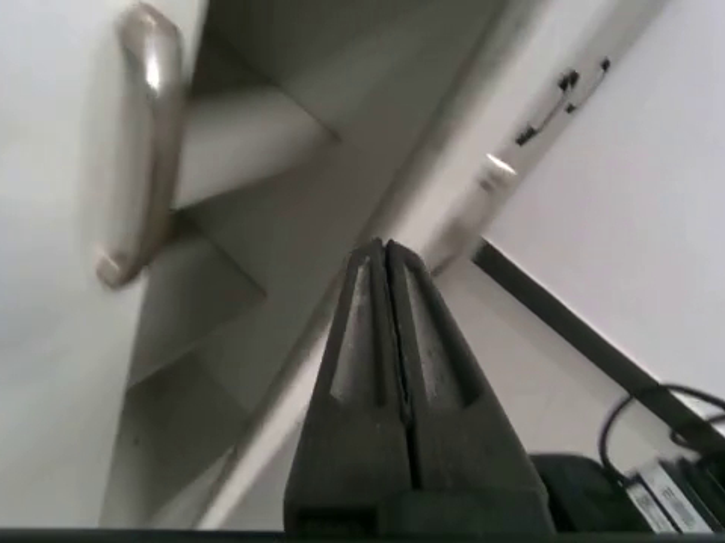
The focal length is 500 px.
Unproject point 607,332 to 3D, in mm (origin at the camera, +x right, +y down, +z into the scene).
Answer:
(571, 143, 1167)

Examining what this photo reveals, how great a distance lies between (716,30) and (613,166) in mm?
268

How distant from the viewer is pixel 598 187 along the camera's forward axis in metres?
1.040

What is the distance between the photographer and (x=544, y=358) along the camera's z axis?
1169 mm

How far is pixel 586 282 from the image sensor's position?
3.747 ft

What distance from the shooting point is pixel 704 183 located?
3.098 ft

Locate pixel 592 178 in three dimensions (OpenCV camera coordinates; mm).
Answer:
(475, -193, 1039)

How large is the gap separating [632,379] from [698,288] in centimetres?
27.4

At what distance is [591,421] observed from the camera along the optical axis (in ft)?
3.614

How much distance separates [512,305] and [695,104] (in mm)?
556

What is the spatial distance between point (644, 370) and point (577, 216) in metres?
0.405

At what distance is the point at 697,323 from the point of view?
105.7 cm

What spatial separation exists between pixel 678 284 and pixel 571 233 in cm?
23.5

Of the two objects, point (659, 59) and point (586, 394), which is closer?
point (659, 59)

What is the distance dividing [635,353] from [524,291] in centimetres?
28.1

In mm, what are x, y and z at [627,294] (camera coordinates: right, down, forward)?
(584, 52, 1107)

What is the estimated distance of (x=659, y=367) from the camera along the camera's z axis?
1.142m

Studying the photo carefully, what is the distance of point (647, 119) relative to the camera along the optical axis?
3.102 ft

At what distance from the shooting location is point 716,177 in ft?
3.057
